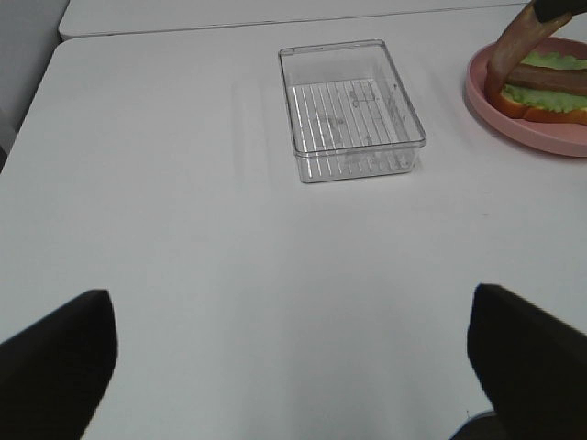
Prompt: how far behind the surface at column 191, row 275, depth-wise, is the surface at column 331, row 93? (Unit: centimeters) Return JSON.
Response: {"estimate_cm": 17.0}

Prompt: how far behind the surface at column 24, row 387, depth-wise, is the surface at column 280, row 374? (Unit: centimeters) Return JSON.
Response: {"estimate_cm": 26.9}

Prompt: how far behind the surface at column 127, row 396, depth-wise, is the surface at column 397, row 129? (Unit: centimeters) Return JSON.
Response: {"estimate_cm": 18.3}

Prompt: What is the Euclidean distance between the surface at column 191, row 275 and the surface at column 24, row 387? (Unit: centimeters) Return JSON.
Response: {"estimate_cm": 33.5}

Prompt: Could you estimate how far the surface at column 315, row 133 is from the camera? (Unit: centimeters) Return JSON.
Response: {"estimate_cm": 53.5}

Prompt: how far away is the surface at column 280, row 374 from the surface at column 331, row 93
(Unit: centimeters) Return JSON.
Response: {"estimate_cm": 36.1}

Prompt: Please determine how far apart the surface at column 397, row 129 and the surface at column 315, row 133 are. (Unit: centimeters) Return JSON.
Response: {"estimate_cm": 9.5}

